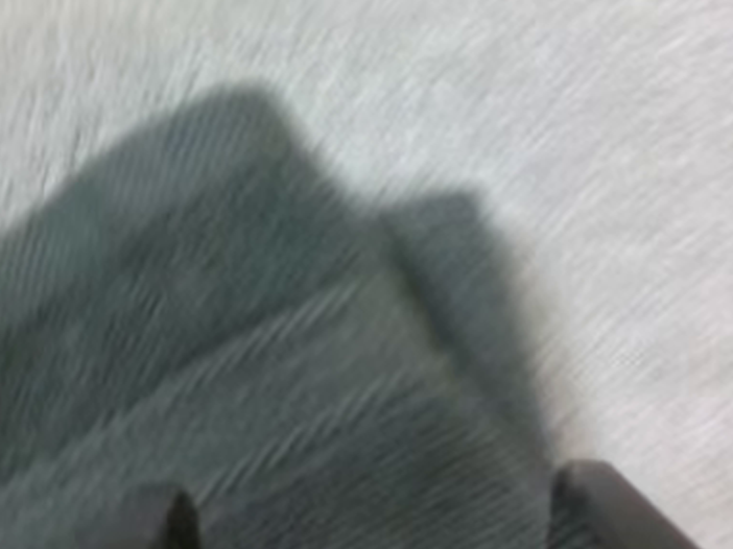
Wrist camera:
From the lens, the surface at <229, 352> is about 21.7 centimeters away.
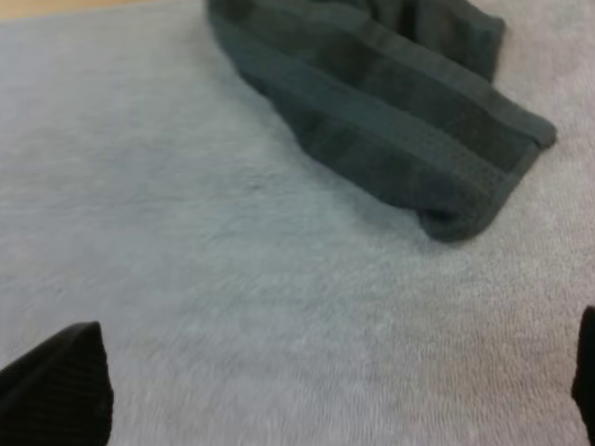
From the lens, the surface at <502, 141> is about 36.0 centimeters away.
